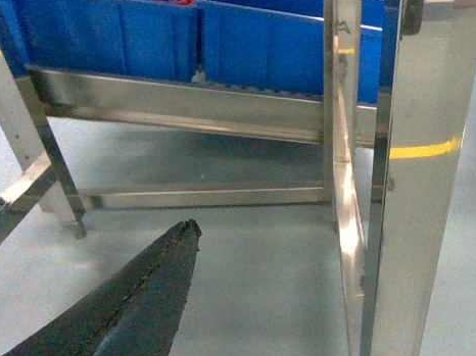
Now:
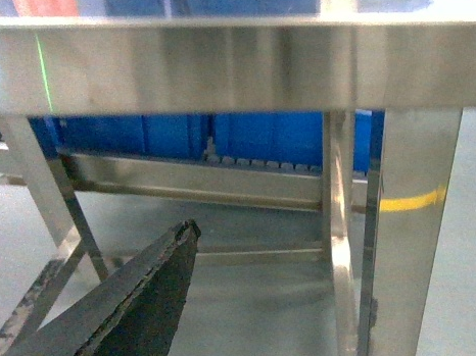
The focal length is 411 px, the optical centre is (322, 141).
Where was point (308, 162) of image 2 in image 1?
[309, 90]
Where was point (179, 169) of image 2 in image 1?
[163, 91]
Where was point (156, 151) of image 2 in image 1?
[139, 72]
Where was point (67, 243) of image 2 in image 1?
[35, 167]
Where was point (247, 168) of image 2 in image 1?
[240, 91]
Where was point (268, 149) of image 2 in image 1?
[263, 72]
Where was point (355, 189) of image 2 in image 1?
[361, 115]
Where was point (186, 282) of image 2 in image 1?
on the gripper
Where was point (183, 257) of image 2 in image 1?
on the gripper
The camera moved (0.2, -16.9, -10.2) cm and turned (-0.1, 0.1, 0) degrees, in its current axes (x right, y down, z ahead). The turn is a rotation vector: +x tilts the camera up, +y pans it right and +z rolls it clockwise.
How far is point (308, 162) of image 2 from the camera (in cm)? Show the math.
Same point in image 1: (309, 90)
Lens distortion: small
Without the rotation = (309, 90) rotated by (0.1, -0.1, 0) degrees = (308, 89)
Shift in y = 89 − 162 = -73 px
Pixels from centre = 89 − 141 = -52 px
Depth = (focal length × move down − pixels from centre × move ahead) ÷ shift = (411 × (-16.9) − (-52) × (-10.2)) ÷ (-73) = (-6945.9 − 530.4) ÷ (-73) = -7476.3 ÷ (-73) = 102.4 cm
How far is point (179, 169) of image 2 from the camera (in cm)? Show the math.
Same point in image 1: (163, 91)
Lens distortion: small
Without the rotation = (163, 91) rotated by (0.1, -0.1, 0) degrees = (162, 90)
Shift in y = 90 − 169 = -79 px
Pixels from centre = 90 − 141 = -51 px
Depth = (focal length × move down − pixels from centre × move ahead) ÷ shift = (411 × (-16.9) − (-51) × (-10.2)) ÷ (-79) = (-6945.9 − 520.2) ÷ (-79) = -7466.1 ÷ (-79) = 94.5 cm
